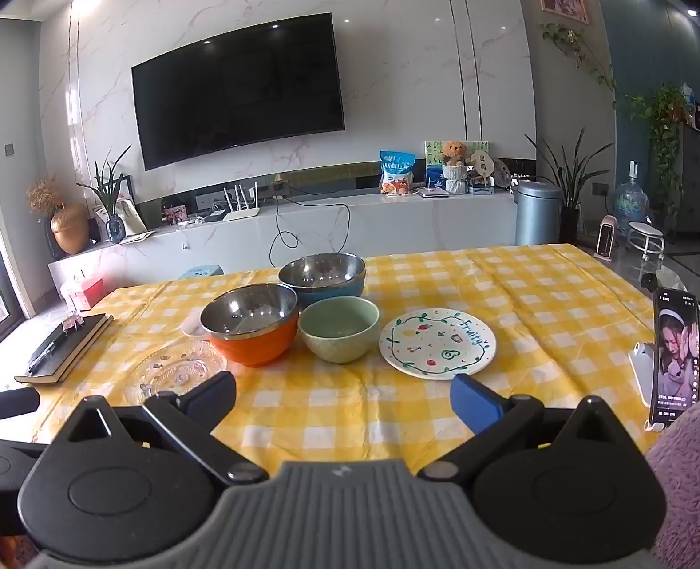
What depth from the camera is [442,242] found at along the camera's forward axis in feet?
5.59

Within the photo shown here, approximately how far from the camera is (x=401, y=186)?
1753mm

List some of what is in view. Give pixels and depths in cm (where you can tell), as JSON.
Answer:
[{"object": "orange bowl", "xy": [250, 325]}, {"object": "Fruity plate", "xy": [437, 344], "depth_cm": 39.4}, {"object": "stand", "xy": [642, 373]}, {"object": "green bowl", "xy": [338, 328]}]

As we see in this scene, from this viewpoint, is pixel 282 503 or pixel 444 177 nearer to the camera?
pixel 282 503

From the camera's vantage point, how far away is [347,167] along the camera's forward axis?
179.9cm

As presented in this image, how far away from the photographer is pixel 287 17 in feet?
4.53

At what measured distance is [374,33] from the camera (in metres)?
1.44

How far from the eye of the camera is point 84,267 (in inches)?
66.99

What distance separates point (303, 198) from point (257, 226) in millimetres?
322

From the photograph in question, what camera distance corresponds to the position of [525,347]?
37.2 centimetres

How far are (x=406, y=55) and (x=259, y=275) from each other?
158.2 centimetres

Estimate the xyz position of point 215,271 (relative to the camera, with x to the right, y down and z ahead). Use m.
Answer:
(-0.618, -0.064, 1.447)

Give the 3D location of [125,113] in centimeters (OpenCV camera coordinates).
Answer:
(-139.5, -109.0, 153.2)

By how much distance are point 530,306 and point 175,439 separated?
0.51 metres

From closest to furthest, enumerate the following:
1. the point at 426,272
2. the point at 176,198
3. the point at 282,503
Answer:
1. the point at 282,503
2. the point at 426,272
3. the point at 176,198

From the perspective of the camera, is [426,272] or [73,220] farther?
[73,220]

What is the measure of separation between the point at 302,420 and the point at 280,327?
0.11 m

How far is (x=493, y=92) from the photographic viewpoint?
1.58 meters
